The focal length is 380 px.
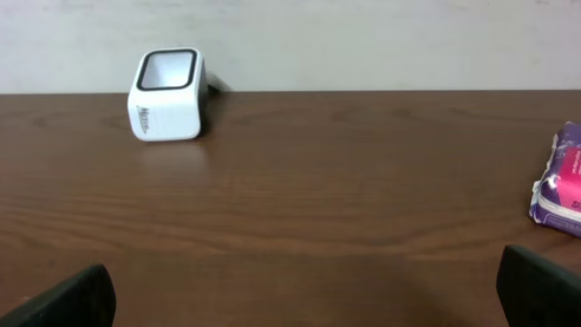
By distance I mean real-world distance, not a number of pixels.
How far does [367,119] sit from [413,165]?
0.395ft

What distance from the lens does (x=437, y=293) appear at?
28.8 centimetres

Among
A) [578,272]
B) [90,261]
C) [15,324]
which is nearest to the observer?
[15,324]

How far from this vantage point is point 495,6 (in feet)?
1.679

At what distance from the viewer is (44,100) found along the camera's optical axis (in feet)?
2.079

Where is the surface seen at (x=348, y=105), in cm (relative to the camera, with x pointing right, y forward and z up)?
(8.6, 56.3, 8.6)

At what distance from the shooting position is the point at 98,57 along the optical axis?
2.023 feet

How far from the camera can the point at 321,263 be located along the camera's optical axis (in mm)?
318

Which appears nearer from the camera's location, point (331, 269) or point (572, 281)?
point (572, 281)

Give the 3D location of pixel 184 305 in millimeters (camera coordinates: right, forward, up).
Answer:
(-79, 291, -106)

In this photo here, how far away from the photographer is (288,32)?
56.2cm

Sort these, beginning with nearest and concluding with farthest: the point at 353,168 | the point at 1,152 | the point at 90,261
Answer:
the point at 90,261 → the point at 353,168 → the point at 1,152

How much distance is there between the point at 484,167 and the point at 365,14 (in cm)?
26.8

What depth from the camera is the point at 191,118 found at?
0.478 m

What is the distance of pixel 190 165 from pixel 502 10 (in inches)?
18.33

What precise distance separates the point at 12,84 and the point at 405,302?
2.383 ft

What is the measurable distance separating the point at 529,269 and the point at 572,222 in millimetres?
295

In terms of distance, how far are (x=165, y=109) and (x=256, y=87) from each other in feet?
0.616

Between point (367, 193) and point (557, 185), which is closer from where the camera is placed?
point (557, 185)

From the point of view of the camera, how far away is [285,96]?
1.980 feet

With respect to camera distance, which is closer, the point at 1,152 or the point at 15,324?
the point at 15,324

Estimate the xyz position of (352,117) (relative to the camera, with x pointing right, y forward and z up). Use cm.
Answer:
(8.7, 53.3, 6.5)

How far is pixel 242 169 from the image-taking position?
17.27 inches
